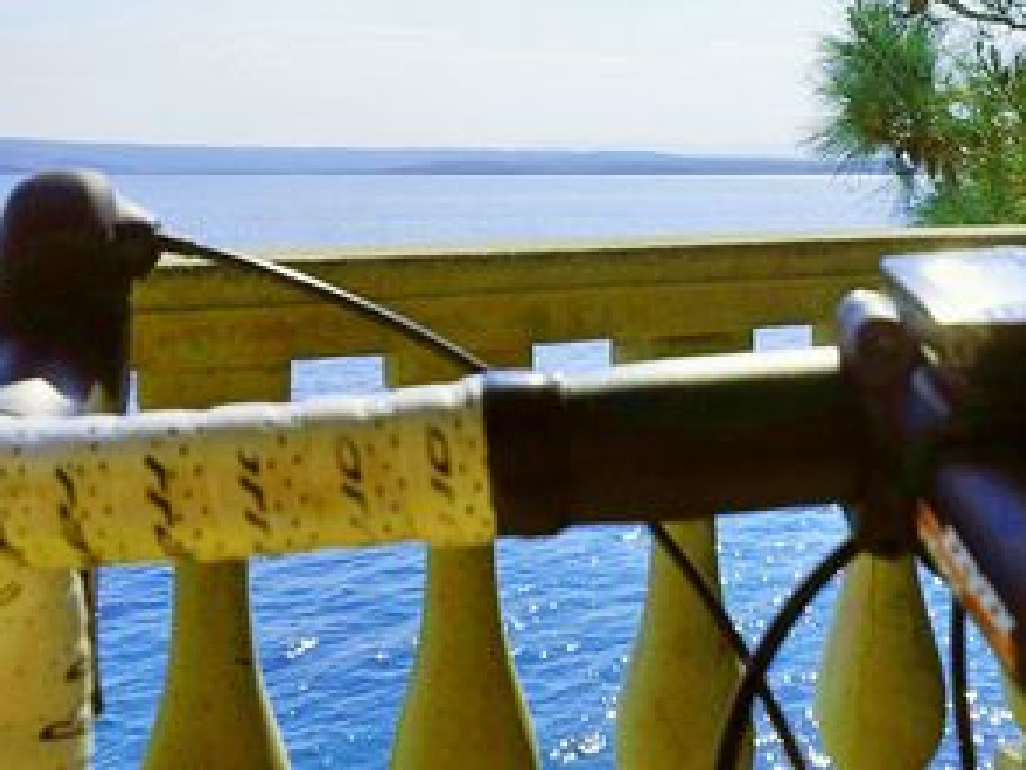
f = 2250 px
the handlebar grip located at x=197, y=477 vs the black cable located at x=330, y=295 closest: handlebar grip
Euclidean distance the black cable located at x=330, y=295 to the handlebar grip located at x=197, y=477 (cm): 10
